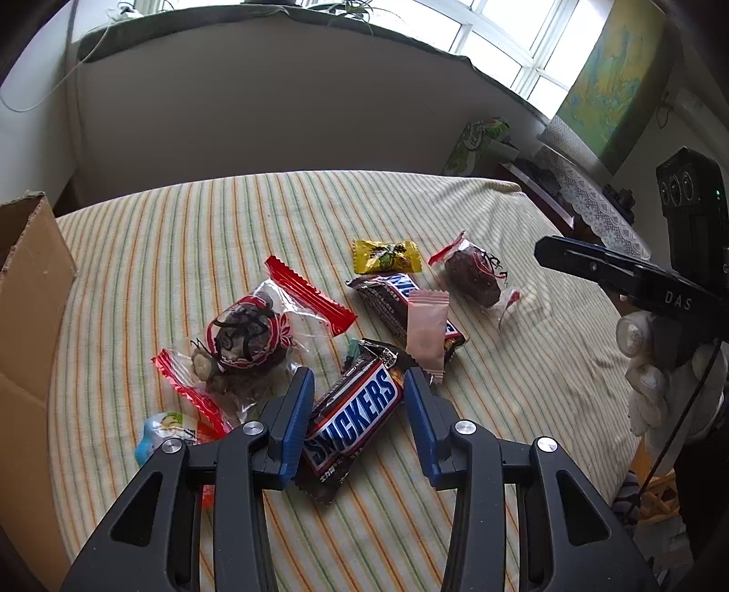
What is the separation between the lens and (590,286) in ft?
0.954

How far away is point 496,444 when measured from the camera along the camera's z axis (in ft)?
0.220

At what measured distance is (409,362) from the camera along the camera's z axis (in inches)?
5.45

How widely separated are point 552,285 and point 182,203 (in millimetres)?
367

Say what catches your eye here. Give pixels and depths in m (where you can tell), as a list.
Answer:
- striped bed [501,219]: 0.309 m
- cardboard box [32,283]
- yellow candy [385,255]: 0.189 m

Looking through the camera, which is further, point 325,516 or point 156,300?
point 156,300

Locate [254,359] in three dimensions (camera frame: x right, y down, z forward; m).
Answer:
(-0.043, 0.023, 0.108)

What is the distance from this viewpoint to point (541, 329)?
211mm

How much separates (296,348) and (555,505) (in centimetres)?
12.5

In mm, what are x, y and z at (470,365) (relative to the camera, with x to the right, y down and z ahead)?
(71, 40, 168)

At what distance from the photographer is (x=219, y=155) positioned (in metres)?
0.521

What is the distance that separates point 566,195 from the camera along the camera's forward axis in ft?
2.955

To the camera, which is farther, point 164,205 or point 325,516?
point 164,205

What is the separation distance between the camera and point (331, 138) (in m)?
0.619

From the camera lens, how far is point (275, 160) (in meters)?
0.605

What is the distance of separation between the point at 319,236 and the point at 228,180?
0.102 m

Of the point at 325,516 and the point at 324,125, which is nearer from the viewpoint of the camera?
the point at 325,516

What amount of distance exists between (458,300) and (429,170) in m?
0.815
